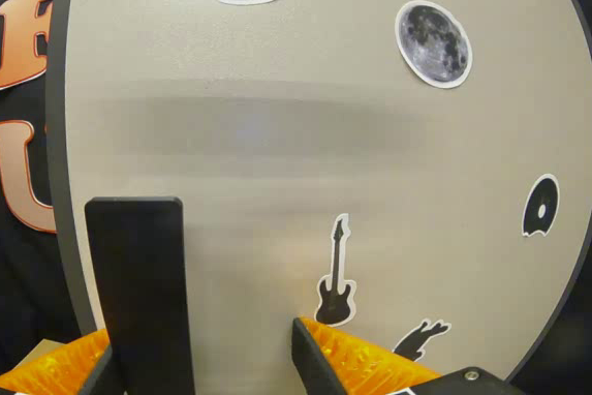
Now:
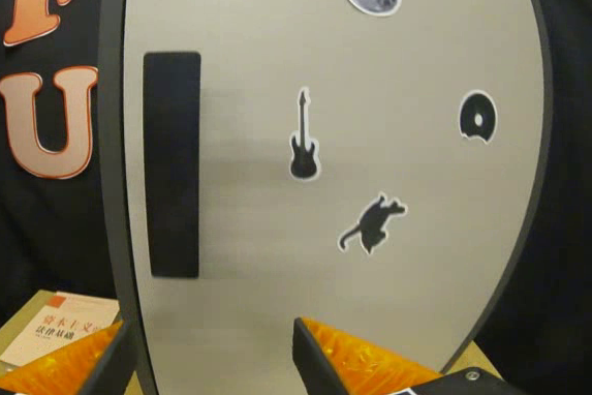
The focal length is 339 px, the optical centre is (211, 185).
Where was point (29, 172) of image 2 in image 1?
[26, 225]
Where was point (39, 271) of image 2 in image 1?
[42, 316]
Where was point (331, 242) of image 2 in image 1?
hidden
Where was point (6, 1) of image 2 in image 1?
out of view
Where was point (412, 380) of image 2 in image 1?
on the gripper
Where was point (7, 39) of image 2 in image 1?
out of view
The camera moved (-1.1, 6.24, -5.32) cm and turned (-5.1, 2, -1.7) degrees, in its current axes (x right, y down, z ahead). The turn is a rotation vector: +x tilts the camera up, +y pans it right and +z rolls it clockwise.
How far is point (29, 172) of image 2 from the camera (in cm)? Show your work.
Same point in image 1: (26, 225)
Lens distortion: too large to triangulate
Depth ≈ 73.5 cm
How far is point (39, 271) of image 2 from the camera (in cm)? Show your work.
Same point in image 1: (42, 316)
Lens distortion: too large to triangulate
Depth ≈ 82.5 cm
